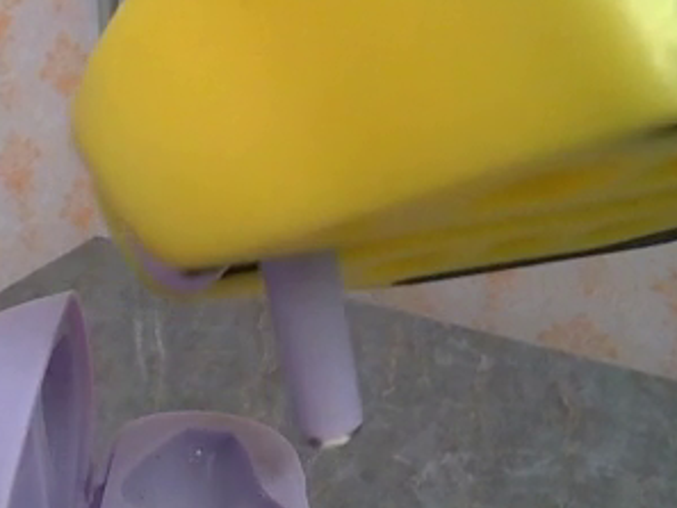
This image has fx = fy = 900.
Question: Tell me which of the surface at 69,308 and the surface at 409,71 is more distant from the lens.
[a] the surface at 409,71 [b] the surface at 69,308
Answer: b

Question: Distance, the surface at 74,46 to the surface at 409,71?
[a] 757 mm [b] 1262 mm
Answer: a

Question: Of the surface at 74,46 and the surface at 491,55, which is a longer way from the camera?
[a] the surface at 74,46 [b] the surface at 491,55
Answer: a

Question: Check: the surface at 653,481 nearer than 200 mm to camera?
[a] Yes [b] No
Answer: b

